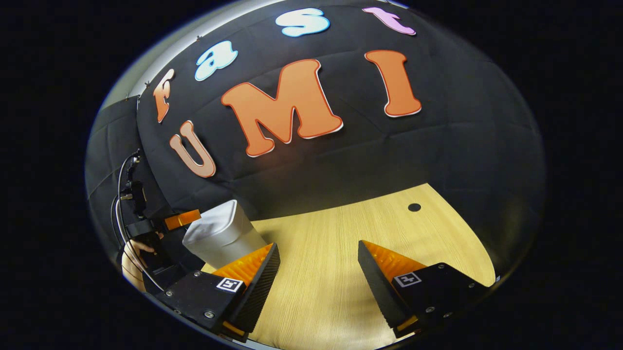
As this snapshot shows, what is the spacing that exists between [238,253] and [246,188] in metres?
0.342

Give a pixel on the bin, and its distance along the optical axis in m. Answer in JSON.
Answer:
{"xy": [221, 236], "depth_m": 0.319}

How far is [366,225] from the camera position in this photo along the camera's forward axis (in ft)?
1.722

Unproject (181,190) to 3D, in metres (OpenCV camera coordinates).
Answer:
(-0.735, 0.073, 0.656)

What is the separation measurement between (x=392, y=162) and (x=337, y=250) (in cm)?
40.6

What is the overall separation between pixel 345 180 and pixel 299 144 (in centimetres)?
22.8

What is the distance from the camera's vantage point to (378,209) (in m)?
0.576

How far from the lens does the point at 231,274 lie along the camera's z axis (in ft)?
0.271

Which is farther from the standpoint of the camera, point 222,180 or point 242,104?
point 222,180

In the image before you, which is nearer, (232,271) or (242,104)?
(232,271)

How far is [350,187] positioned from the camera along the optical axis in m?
0.601

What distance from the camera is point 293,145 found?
51.9 centimetres

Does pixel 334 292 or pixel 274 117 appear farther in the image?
pixel 274 117

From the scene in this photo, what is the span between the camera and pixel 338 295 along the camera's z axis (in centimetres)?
32.0

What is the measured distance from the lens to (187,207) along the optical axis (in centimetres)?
71.5

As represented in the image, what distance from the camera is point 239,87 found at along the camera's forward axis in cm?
40.6

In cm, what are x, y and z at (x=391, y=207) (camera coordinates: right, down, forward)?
(31.0, 12.6, 55.2)

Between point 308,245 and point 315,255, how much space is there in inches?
2.38
